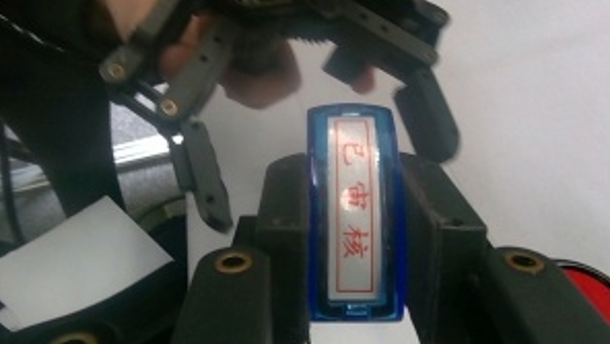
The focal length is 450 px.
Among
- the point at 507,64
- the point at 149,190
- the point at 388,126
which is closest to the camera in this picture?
the point at 388,126

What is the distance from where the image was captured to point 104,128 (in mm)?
451

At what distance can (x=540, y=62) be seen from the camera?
1.329 feet

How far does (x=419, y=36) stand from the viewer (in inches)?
8.32

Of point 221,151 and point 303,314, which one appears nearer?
point 303,314

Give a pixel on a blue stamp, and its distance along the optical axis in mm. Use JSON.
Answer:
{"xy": [353, 219], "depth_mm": 93}

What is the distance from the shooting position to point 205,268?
7.0cm

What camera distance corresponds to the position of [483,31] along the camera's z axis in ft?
1.466

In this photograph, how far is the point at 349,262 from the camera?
0.091 m

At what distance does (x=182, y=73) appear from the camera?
0.163 meters

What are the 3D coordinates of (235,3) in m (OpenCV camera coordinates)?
(-0.026, -0.065, 0.171)

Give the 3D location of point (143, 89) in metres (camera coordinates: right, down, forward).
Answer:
(-0.060, -0.030, 0.165)

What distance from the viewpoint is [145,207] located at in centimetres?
129.9

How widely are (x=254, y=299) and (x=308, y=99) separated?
35.8 cm

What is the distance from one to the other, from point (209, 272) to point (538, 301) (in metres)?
0.048

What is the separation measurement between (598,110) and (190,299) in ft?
1.291

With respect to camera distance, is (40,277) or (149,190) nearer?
(40,277)

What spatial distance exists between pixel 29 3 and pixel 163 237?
0.197 meters
